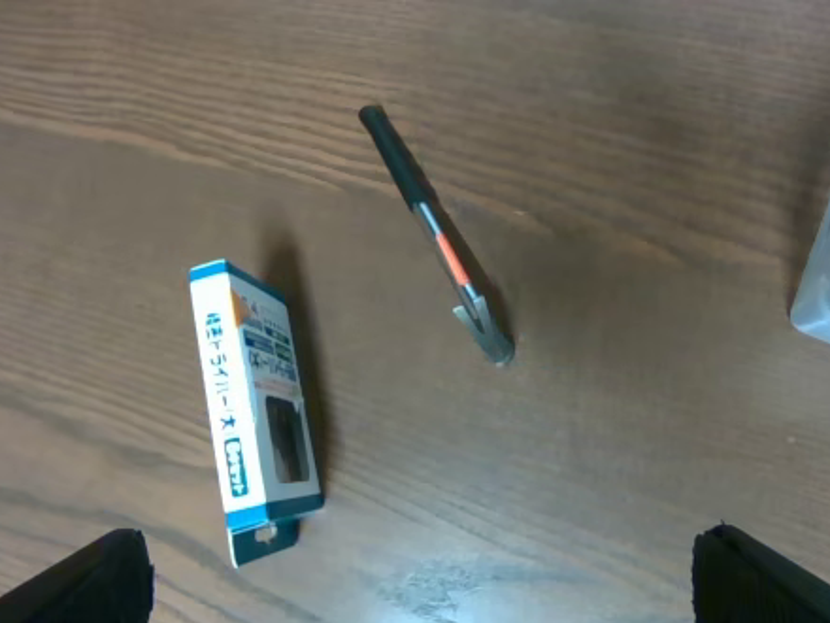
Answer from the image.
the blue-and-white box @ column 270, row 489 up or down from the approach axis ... down
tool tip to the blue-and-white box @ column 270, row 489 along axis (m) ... 0.16
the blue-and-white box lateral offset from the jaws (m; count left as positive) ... 0.08
